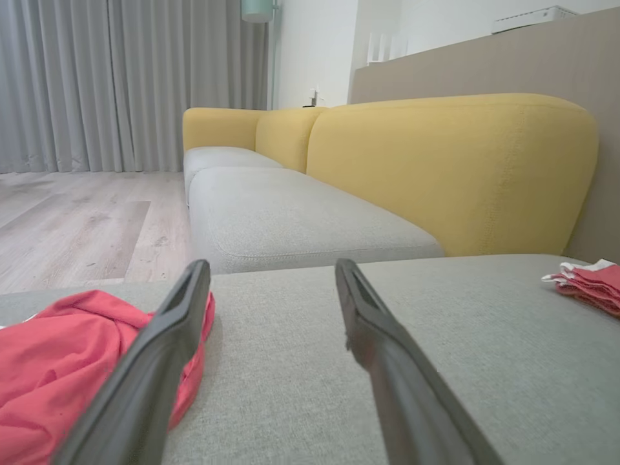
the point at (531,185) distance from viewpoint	0.73 meters.
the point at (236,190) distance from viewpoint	1.00 meters.
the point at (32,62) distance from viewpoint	2.59 meters.
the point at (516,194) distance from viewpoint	0.73 meters.
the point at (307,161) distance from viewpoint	1.71 meters.
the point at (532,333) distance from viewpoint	0.35 meters.
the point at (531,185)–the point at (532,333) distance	0.50 meters.
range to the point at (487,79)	1.09 meters.
